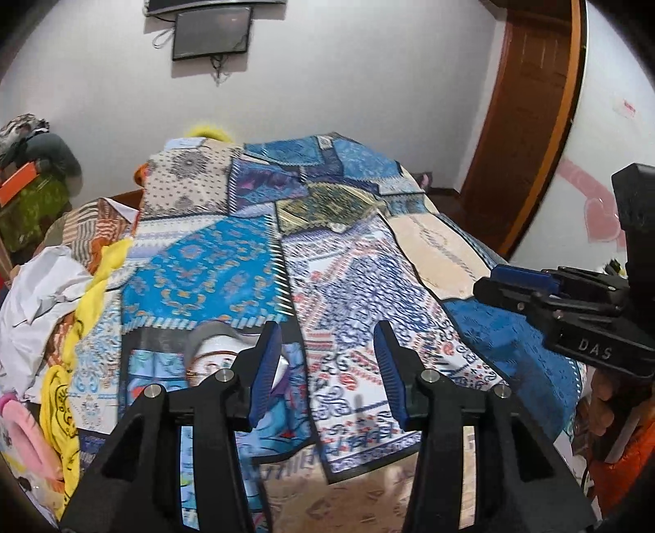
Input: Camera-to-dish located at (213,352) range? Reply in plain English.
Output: The range from the camera to the dish located at (213,352) is 21.1cm.
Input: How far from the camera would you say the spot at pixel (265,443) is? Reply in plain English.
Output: The camera sees the spot at pixel (265,443) at a depth of 16.8cm.
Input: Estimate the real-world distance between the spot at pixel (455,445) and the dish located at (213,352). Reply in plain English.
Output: Measured in 3D, the distance from the spot at pixel (455,445) to the dish located at (213,352) is 22.1cm.
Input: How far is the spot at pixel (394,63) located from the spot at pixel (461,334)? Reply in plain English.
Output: In the real scene, the spot at pixel (394,63) and the spot at pixel (461,334) are separated by 167.4cm, point to point.
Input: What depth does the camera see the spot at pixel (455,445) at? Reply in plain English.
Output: Seen from the camera, the spot at pixel (455,445) lies at a depth of 4.6cm.
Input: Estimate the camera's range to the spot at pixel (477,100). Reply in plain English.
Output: The z-distance from the camera to the spot at pixel (477,100) is 151.7cm.
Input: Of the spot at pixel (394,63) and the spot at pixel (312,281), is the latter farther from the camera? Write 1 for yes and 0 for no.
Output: 0
